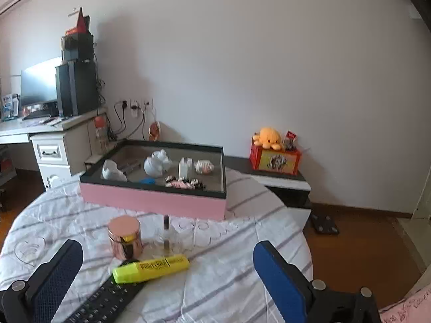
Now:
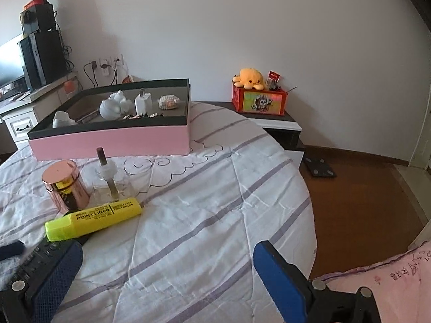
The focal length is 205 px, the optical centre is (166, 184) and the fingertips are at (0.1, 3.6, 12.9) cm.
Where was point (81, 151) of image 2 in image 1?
[130, 204]
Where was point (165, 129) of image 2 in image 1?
[207, 200]
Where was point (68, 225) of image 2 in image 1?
[135, 272]
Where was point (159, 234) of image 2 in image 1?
[203, 284]
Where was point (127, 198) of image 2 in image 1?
[177, 255]
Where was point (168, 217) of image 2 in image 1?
[209, 272]
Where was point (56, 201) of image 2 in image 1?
[115, 249]
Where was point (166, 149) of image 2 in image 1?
[204, 215]
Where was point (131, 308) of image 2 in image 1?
out of view
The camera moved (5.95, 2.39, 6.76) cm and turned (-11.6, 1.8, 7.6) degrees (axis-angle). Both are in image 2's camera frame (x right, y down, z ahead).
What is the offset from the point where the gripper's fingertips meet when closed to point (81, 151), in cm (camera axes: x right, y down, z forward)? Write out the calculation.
Same point in image 1: (130, 204)
Lens distortion: too large to triangulate
Depth by eye: about 30.5 cm
Right of the camera: about -13.5 cm
Down from the camera: about -5.2 cm
From the fingertips = (right, down, depth) - fingertips = (-13.5, -5.2, 30.5) - (0.1, 3.6, 12.9) = (-13.6, -8.8, 17.6) cm
Between the fingers? no
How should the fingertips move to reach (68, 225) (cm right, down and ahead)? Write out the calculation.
Same point in image 1: (135, 272)
Lens distortion: too large to triangulate
Depth by eye: about 17.8 cm
Right of the camera: about -9.4 cm
Down from the camera: about 3.9 cm
From the fingertips = (right, down, depth) - fingertips = (-9.4, 3.9, 17.8) - (0.1, 3.6, 12.9) = (-9.5, 0.3, 4.9) cm
Between the fingers? no
